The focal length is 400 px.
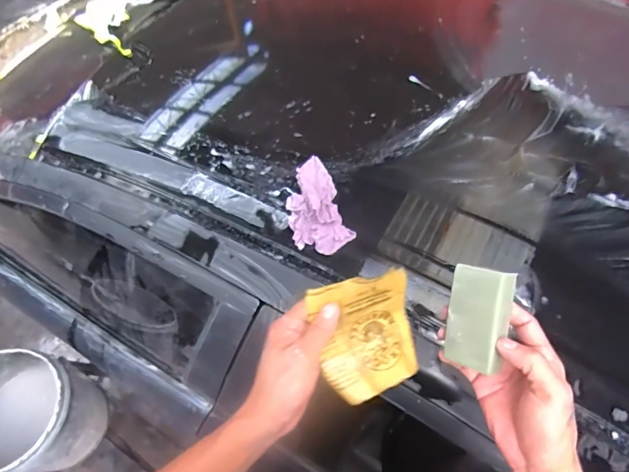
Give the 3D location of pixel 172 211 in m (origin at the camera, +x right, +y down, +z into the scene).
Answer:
(-0.244, -0.043, 0.684)

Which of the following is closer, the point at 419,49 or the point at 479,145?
the point at 479,145

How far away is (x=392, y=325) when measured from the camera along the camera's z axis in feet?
1.486

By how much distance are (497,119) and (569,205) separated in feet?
0.675

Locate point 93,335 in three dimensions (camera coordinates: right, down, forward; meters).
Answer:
(-0.550, 0.248, 0.991)

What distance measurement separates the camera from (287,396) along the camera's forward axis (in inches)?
14.08

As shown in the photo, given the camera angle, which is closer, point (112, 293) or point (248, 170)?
point (248, 170)

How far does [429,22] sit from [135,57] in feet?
2.206

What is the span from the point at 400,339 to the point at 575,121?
23.65 inches

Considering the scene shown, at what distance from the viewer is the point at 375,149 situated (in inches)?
27.98

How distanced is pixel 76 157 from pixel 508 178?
2.638 feet

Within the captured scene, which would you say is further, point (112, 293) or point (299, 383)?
point (112, 293)

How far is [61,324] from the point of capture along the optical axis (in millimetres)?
1026

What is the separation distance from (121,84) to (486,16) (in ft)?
2.719

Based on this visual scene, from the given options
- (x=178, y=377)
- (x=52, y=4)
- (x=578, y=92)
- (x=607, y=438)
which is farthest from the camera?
(x=52, y=4)

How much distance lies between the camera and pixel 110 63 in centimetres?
92.1

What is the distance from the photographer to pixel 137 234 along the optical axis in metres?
0.697

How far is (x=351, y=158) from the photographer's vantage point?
0.701m

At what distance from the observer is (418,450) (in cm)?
122.7

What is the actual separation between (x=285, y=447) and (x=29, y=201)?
936 millimetres

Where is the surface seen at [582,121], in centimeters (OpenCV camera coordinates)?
(50.8, -21.6, 75.4)

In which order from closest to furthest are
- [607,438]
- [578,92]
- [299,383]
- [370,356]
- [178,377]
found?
1. [299,383]
2. [370,356]
3. [607,438]
4. [578,92]
5. [178,377]

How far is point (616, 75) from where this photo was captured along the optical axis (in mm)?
813
